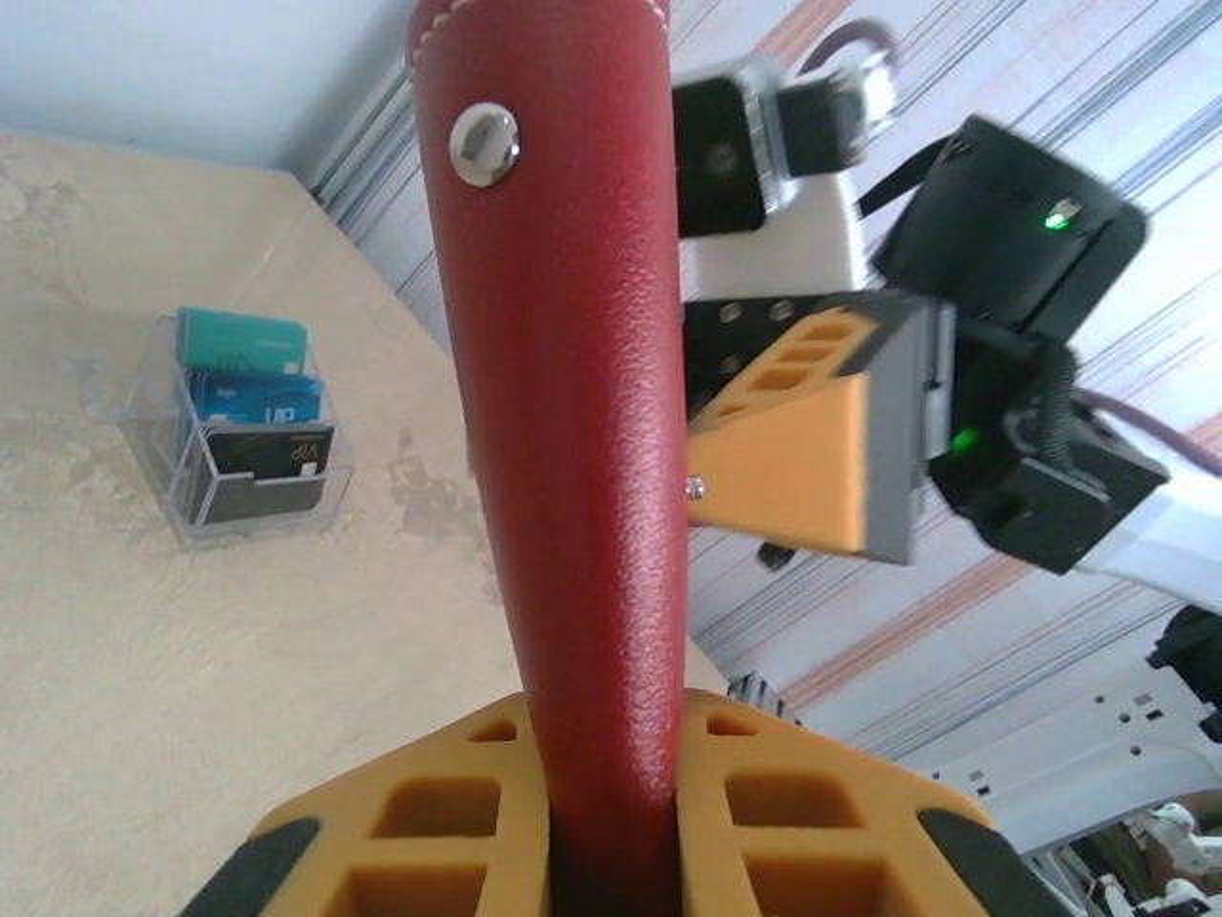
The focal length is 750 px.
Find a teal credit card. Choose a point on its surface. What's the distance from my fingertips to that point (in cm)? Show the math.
Where the fingertips would meet: at (609, 725), depth ≈ 9.4 cm
Teal credit card: at (214, 339), depth ≈ 43.4 cm
Ahead = object depth − fingertip depth = 43.4 − 9.4 = 34.0 cm
Right of the fingertips ≈ -22.9 cm
Down from the fingertips ≈ -10.1 cm
Total distance = √(ahead² + right² + down²) = √(34.0² + (-22.9)² + (-10.1)²) = 42.2 cm
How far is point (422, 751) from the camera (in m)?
0.075
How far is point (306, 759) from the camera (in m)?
0.382
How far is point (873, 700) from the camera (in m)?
0.811
